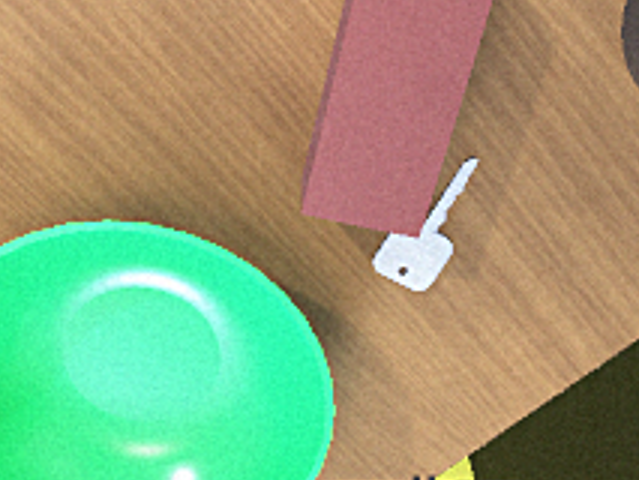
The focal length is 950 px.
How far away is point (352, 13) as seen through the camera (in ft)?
1.000

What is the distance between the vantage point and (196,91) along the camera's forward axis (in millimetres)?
347

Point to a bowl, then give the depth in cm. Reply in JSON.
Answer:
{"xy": [121, 394], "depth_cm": 39.4}

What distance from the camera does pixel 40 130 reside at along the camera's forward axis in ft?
1.156

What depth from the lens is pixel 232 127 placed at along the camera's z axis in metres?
0.353

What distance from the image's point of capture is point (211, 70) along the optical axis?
0.344 metres

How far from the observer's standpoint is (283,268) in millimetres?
377

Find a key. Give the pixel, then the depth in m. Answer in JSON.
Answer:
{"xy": [430, 247], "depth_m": 0.370}

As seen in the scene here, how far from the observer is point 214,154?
35.7 cm

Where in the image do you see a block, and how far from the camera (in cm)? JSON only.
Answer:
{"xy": [397, 76], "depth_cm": 31.3}

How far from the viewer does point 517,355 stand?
0.395 meters
